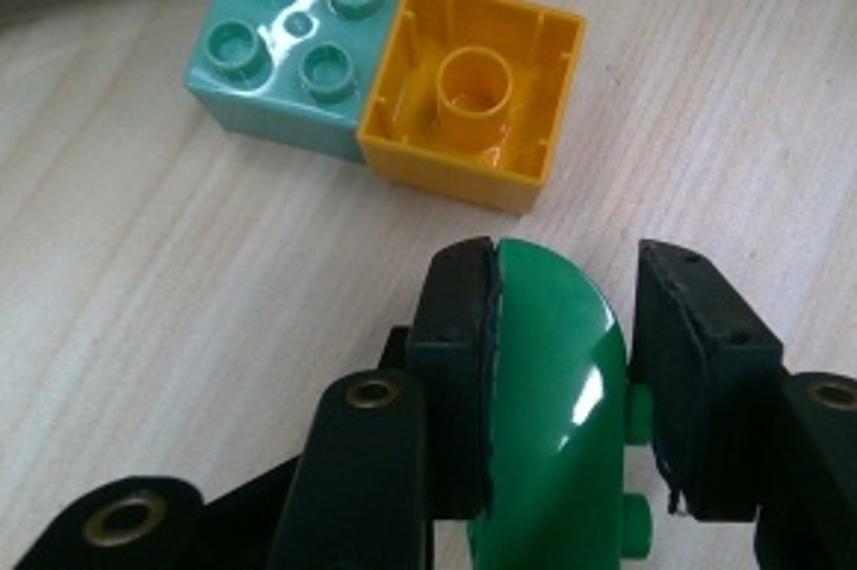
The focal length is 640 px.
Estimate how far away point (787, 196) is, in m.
0.132
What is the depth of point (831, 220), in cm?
13.2
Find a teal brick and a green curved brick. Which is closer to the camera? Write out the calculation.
Teal brick: pixel (296, 31), depth ≈ 11.0 cm
Green curved brick: pixel (565, 524), depth ≈ 8.8 cm
Comparison: 8.8 < 11.0
Answer: green curved brick
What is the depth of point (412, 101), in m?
0.115
